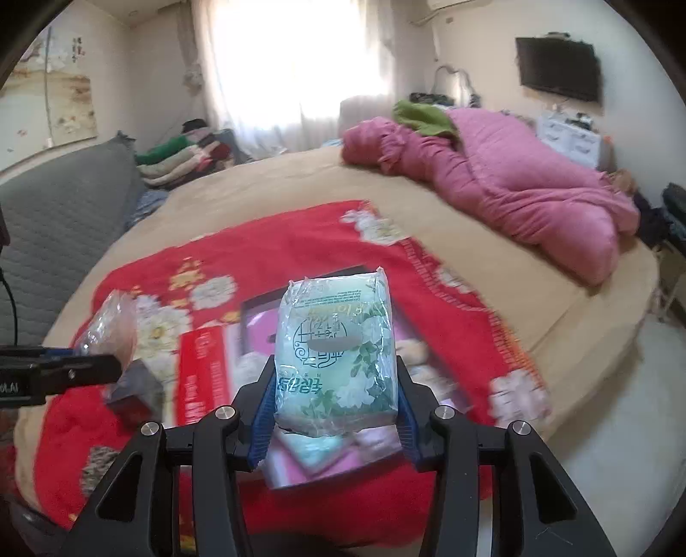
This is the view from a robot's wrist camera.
Along the viewing direction, how far away is pixel (115, 216) in inches? -> Roughly 40.0 inches
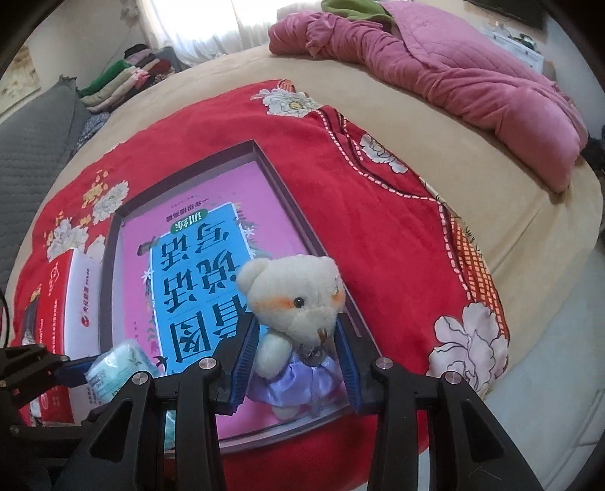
Along the viewing direction, how far away is pixel (218, 286) in inches? -> Roughly 7.9 inches
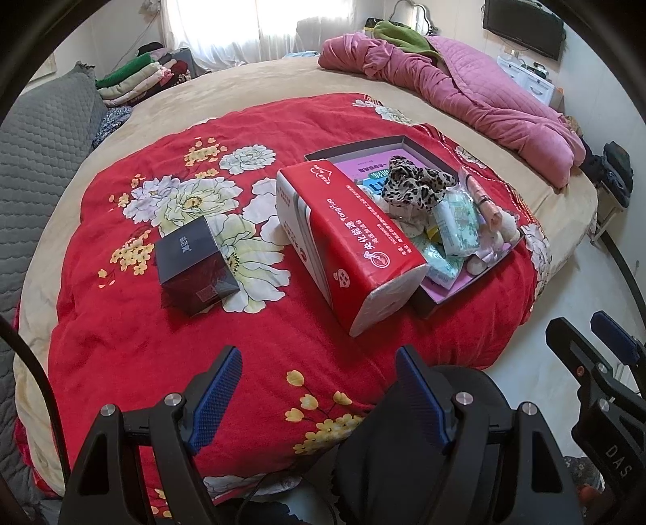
Along the viewing direction, how far away is pixel (322, 344) in inches? -> Roughly 9.7 inches
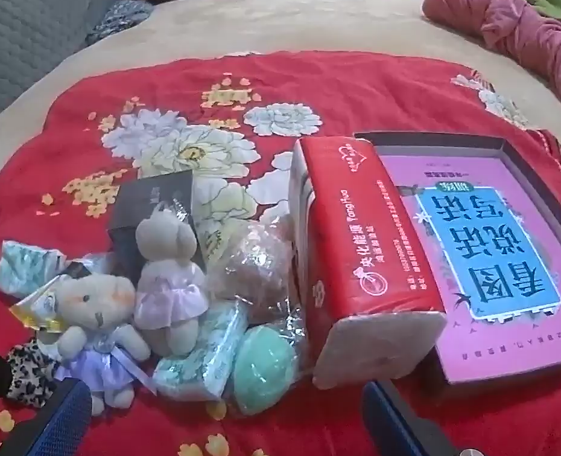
Along the viewing direction, how far away is pixel (418, 375) in inches? -> Roughly 9.7 inches
